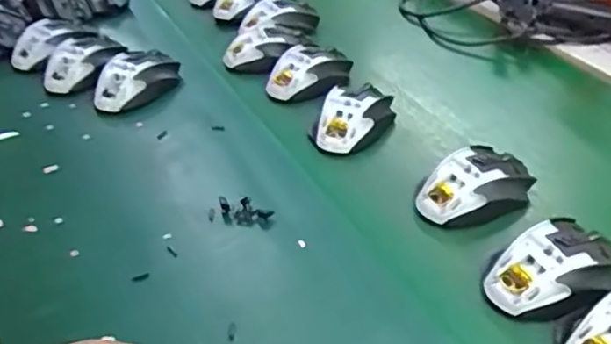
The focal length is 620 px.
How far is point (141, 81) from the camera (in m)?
0.72
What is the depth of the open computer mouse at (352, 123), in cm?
67.2
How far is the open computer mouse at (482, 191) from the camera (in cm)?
57.5
